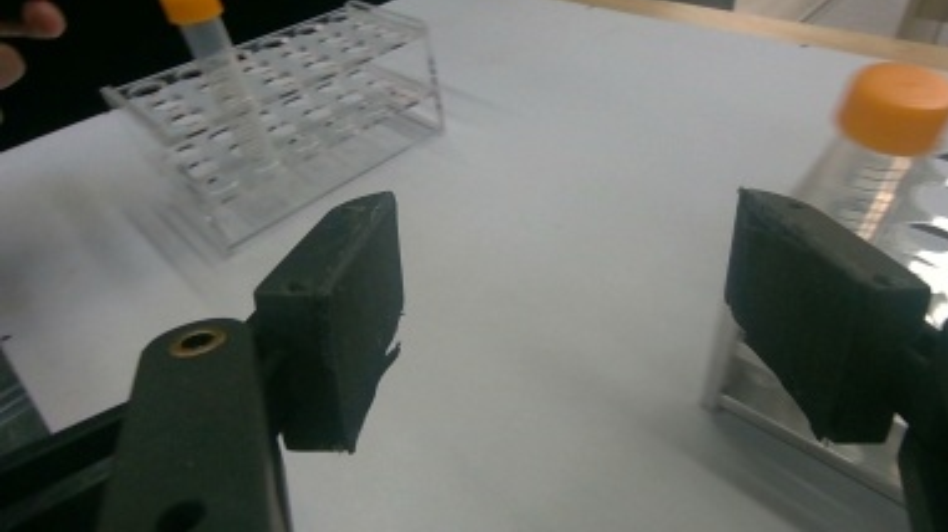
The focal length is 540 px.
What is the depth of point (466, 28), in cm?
50.2
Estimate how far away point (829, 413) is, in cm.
7.7
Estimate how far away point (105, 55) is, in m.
0.689
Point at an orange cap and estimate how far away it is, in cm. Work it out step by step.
Location: (901, 103)
Endpoints: (878, 149), (919, 67)
Size in the image = √((919 − 878)² + (149 − 67)²) = 92 px
Real size ≈ 2.0 cm
Depth = focal length × real size ÷ size in the image = 540 × 2.0 ÷ 92 = 11.7 cm
